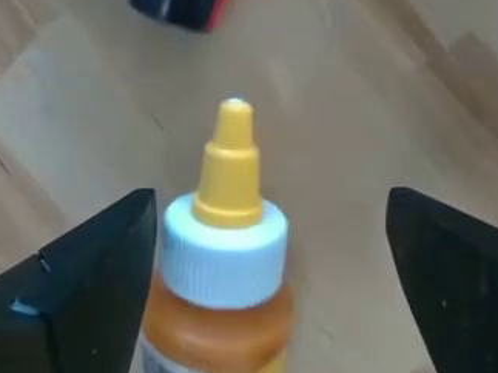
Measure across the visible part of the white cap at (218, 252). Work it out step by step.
Physical size ≈ 2.6 cm
Opposite edges: (162, 248), (284, 258)
Size in the image = √((284 - 162)² + (258 - 248)²) = 122 px
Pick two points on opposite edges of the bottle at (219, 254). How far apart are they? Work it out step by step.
Physical size ≈ 2.5 cm
Opposite edges: (162, 254), (284, 254)
Size in the image = 284 - 162 = 122 px
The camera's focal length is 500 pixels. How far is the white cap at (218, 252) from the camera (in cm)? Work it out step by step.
Depth = focal length × physical size / size in the image = 500 × 2.6 / 122 = 10.7 cm
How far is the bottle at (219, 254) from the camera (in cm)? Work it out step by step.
Depth = focal length × physical size / size in the image = 500 × 2.5 / 122 = 10.2 cm
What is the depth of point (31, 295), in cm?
6.3
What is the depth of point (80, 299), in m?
0.07
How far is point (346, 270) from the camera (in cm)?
11.2
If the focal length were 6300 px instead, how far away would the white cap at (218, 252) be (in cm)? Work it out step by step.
Depth = focal length × physical size / size in the image = 6300 × 2.6 / 122 = 134.3 cm
